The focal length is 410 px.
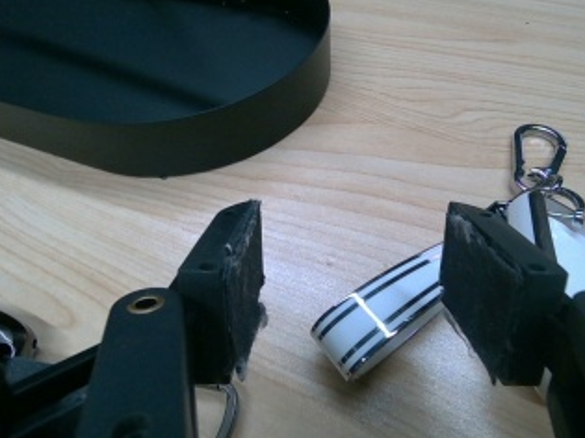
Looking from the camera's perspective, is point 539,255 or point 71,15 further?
point 71,15

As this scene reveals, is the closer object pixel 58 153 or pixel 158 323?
pixel 158 323

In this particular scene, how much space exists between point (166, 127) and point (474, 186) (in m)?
0.12

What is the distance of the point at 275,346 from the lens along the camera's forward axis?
13.0cm

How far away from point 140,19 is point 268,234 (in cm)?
19.1

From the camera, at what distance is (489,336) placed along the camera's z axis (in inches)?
2.96

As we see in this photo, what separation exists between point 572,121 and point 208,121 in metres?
0.16

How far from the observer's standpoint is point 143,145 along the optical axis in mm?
164

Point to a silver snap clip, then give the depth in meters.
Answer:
[541,149], 0.168 meters

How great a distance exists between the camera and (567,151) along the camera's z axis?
16.7 cm

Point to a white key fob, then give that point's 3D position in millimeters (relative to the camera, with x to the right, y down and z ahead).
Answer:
(392, 312), at (28, 26, 110)

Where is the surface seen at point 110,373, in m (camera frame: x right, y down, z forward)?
(-0.024, 0.021, 0.055)

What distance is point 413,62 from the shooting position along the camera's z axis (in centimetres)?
21.5

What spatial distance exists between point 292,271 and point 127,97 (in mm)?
137

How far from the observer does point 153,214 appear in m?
0.17

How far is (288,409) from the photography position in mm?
118

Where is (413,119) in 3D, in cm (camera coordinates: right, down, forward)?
(5.7, -4.7, 18.7)

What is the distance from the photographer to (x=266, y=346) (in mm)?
130

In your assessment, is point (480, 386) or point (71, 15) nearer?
point (480, 386)
